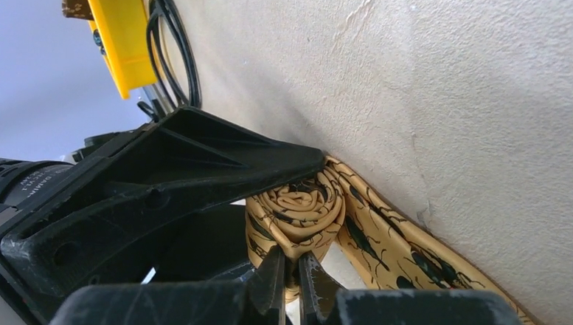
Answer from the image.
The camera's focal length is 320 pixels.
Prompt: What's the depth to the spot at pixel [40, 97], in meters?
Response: 0.688 meters or so.

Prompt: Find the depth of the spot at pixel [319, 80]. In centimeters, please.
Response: Around 15.1 centimeters.

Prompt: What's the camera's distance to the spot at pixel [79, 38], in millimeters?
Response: Its depth is about 653 millimeters.

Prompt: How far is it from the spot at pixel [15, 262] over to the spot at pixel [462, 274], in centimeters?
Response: I'd say 14.6 centimeters.

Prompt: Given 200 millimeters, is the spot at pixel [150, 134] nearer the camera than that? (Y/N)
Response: Y

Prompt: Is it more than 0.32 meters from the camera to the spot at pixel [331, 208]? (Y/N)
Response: N

